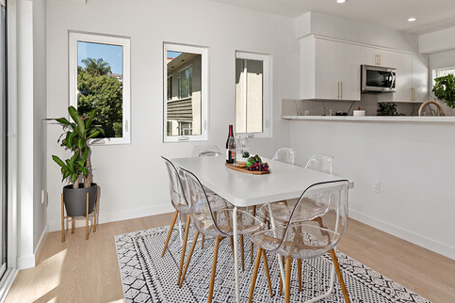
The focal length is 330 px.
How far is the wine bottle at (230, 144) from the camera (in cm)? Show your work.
Edge pixels: (230, 124), (231, 163)
Real size ≈ 31.4 cm
Apparent size = √((231 - 230)² + (163 - 124)²) = 39 px
Distance from the camera = focal length · real size / apparent size = 330 · 31.4 / 39 = 265.7 cm
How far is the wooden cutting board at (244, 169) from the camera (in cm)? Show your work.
Edge pixels: (225, 165), (270, 173)
Real size ≈ 32.1 cm
Apparent size = √((270 - 225)² + (173 - 165)²) = 46 px
Distance from the camera = focal length · real size / apparent size = 330 · 32.1 / 46 = 230.3 cm
